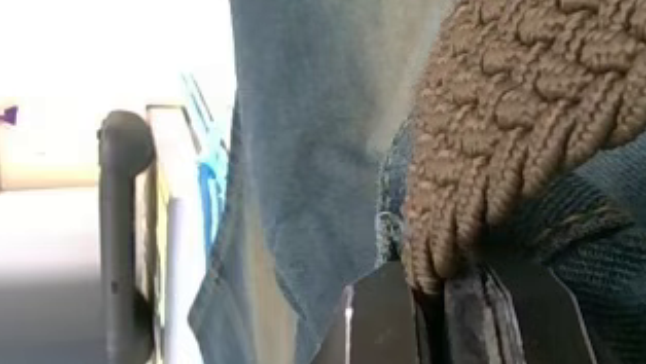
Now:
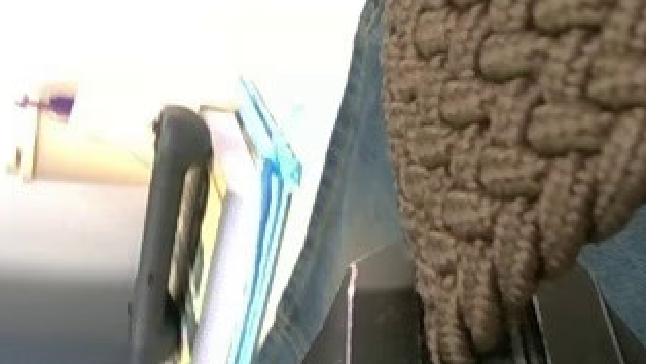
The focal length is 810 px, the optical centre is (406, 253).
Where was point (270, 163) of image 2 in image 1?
[206, 167]
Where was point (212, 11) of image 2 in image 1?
[149, 4]
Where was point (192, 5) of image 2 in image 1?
[127, 0]
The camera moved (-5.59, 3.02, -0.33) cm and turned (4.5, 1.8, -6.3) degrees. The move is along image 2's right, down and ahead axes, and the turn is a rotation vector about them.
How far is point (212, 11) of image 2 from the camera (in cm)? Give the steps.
Match in image 1: (149, 4)
Lens distortion: small
With the camera's turn undone = (149, 4) rotated by (-4.5, -1.8, 6.3) degrees = (152, 42)
Parallax in x = 152 - 212 = -60 px
Pixels from centre = 152 - 406 = -254 px
Depth = (focal length × move right - pixels from centre × move ahead) / parallax = (810 × (-5.59) - (-254) × (-0.33)) / (-60) = (-4527.9 - 83.82) / (-60) = -4611.72 / (-60) = 76.9 cm
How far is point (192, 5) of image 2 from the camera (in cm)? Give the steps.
Match in image 1: (127, 0)
Lens distortion: small
With the camera's turn undone = (127, 0) rotated by (-4.5, -1.8, 6.3) degrees = (131, 36)
Parallax in x = 131 - 192 = -61 px
Pixels from centre = 131 - 406 = -275 px
Depth = (focal length × move right - pixels from centre × move ahead) / parallax = (810 × (-5.59) - (-275) × (-0.33)) / (-61) = (-4527.9 - 90.75) / (-61) = -4618.65 / (-61) = 75.7 cm
